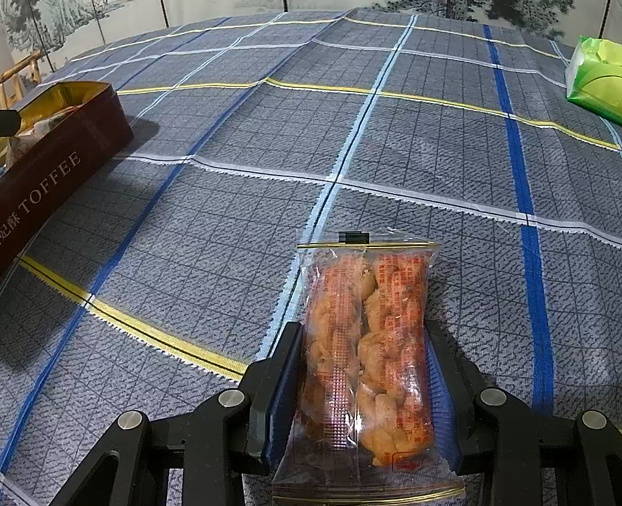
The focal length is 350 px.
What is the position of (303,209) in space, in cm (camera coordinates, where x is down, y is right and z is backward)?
(-2.2, -0.4, -17.5)

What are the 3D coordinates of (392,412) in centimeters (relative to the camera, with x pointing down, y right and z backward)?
(4.7, 2.3, -9.4)

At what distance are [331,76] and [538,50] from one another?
0.28 metres

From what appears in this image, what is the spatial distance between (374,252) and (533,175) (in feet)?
0.41

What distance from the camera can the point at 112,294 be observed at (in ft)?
0.51

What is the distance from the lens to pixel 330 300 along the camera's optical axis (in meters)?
0.12

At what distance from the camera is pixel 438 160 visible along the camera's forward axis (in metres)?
0.19

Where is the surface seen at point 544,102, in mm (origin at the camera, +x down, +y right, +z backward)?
(-128, 194, -226)

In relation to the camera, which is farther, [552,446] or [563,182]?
[563,182]

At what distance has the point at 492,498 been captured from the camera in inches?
1.77

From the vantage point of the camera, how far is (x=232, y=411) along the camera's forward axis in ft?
0.25

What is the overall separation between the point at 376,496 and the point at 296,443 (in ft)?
0.09

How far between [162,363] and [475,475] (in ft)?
0.41

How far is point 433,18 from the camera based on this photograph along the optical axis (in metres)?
0.39

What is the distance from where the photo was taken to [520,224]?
0.15 meters

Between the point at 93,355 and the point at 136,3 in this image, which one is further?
the point at 136,3

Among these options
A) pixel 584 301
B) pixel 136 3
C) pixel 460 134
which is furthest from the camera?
pixel 136 3

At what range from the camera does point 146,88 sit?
324 millimetres

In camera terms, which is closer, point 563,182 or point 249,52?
point 563,182

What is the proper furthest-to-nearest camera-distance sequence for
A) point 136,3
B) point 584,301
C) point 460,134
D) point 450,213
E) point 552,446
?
point 136,3 → point 460,134 → point 450,213 → point 584,301 → point 552,446

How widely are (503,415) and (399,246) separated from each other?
78 millimetres

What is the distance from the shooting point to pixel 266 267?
0.509 feet

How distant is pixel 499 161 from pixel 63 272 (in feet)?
0.89
